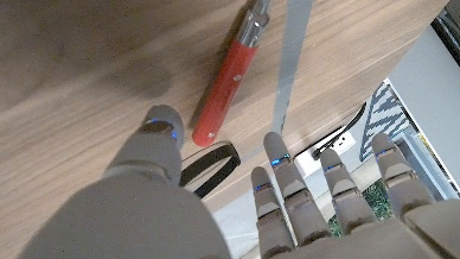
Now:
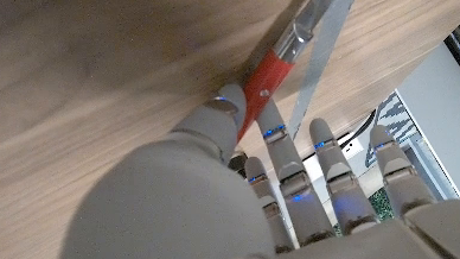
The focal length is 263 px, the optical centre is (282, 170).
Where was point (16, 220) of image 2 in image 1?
[8, 201]
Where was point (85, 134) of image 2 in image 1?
[67, 115]
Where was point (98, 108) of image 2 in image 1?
[76, 89]
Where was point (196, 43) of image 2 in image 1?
[162, 27]
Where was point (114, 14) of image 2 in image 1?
out of view
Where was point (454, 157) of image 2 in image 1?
[452, 151]
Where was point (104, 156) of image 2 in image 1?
[88, 138]
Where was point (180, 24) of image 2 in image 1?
[145, 8]
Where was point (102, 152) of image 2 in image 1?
[85, 135]
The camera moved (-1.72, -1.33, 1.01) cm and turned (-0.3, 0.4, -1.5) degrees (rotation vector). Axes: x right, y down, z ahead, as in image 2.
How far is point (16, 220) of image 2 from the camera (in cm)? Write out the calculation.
In image 1: (8, 201)
Lens distortion: small
Corrected for the turn = (8, 201) rotated by (0.3, -0.4, 1.5) degrees = (4, 193)
Disparity in y = 193 − 220 = -27 px
Pixels from centre = 193 − 170 = 23 px
Depth = (focal length × move down − pixels from centre × move ahead) / disparity = (263 × (-1.33) − 23 × 1.01) / (-27) = (-349.79 − 23.23) / (-27) = -373.02 / (-27) = 13.8 cm
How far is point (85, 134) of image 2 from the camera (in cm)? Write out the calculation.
In image 1: (67, 115)
Lens distortion: small
Corrected for the turn = (67, 115) rotated by (0.3, -0.4, 1.5) degrees = (65, 108)
Disparity in y = 108 − 134 = -26 px
Pixels from centre = 108 − 170 = -62 px
Depth = (focal length × move down − pixels from centre × move ahead) / disparity = (263 × (-1.33) − (-62) × 1.01) / (-26) = (-349.79 − (-62.62)) / (-26) = -287.17 / (-26) = 11.0 cm
